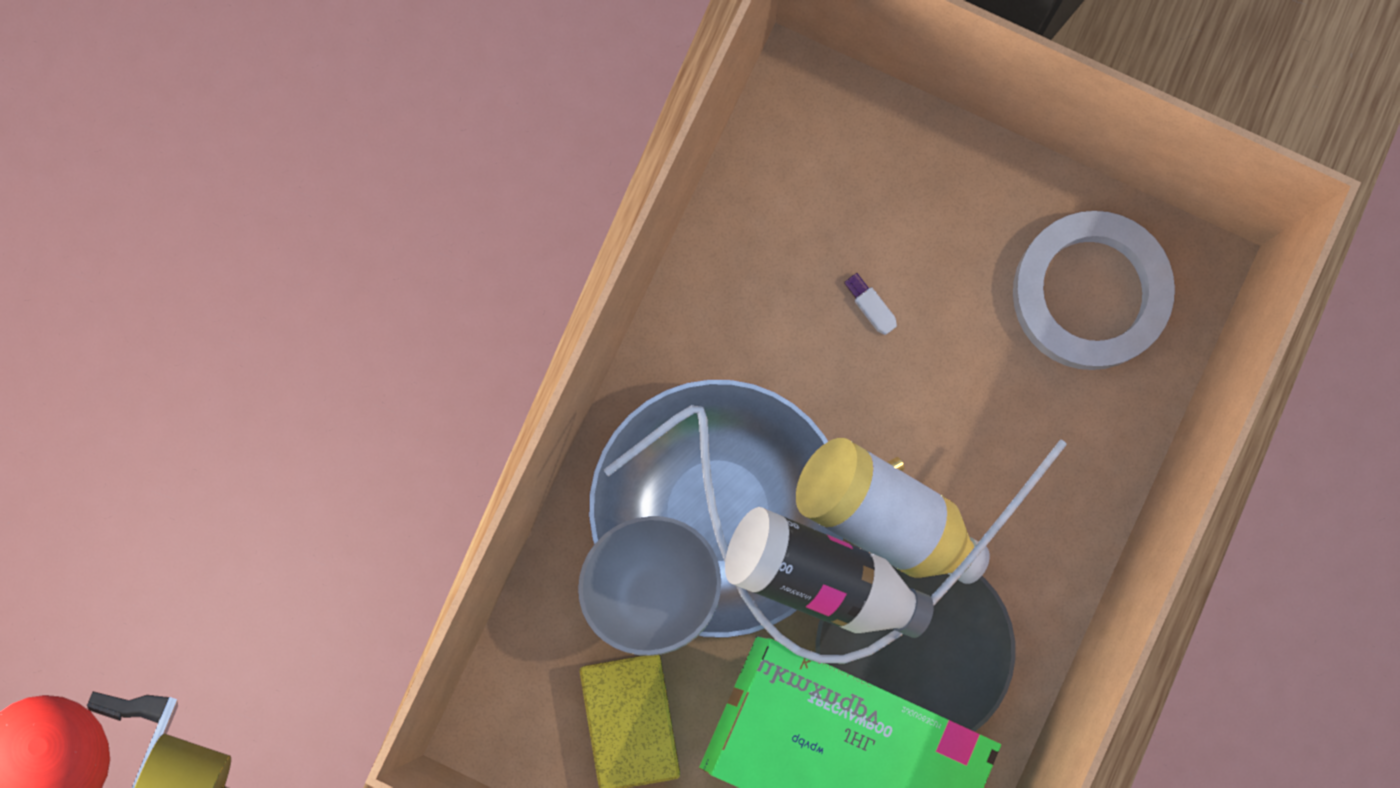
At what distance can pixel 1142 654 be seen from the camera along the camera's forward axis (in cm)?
128.7

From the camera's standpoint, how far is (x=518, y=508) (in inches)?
53.76

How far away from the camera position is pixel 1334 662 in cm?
232.0

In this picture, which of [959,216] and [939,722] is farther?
[959,216]

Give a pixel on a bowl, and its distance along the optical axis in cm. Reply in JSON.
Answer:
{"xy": [650, 585], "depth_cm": 145.4}

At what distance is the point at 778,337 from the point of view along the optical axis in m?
1.527

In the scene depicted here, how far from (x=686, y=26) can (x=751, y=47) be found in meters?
0.949

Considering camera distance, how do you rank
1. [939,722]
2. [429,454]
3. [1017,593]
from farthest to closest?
[429,454], [1017,593], [939,722]

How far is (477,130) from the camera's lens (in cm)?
238.5

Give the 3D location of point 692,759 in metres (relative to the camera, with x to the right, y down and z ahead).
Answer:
(-0.005, 0.260, 1.496)

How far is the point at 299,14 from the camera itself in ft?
7.871

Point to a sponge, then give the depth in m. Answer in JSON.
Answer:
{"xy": [630, 722], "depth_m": 1.469}

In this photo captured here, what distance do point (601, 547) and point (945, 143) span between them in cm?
39.3

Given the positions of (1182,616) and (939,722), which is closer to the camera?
(939,722)

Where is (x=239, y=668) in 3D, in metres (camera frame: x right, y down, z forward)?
(-0.509, 0.303, 2.323)

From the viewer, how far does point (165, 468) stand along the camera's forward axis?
2.346 meters

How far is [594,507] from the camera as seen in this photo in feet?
4.809

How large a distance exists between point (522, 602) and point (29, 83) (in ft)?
3.936

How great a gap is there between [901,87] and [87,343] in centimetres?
118.0
